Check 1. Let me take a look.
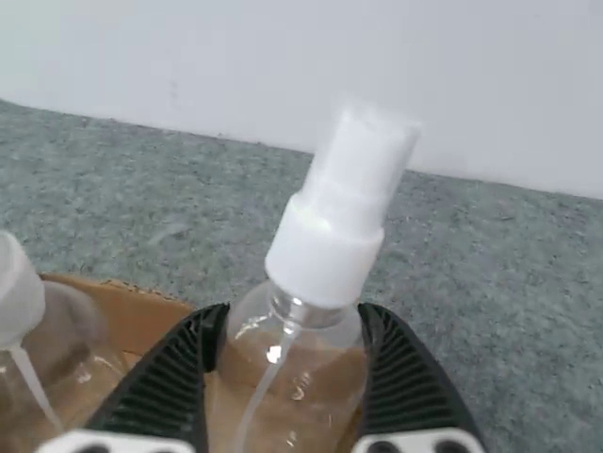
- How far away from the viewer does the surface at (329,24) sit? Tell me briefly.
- Roughly 27.2 cm from the viewpoint.
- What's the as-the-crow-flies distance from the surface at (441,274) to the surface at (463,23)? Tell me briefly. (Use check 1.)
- It comes to 15.3 cm.
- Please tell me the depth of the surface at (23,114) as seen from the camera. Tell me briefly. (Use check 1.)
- Approximately 35.0 cm.
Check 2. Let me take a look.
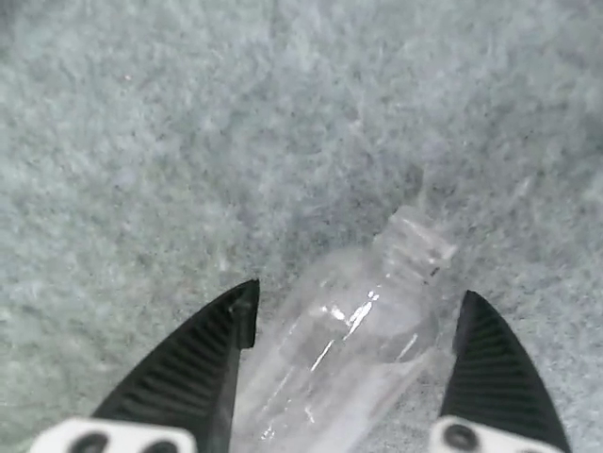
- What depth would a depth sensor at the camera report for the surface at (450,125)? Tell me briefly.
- I'd estimate 12.2 cm.
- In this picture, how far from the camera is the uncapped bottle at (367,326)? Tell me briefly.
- Roughly 14.7 cm.
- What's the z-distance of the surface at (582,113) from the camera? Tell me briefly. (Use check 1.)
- Estimated at 28.0 cm.
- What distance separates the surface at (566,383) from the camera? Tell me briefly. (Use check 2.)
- 16.0 cm.
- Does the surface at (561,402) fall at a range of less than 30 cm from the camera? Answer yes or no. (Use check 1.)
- yes
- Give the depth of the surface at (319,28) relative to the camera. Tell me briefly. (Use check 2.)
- Around 11.2 cm.
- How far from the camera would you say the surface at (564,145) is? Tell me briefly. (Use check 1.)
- 29.7 cm, roughly.
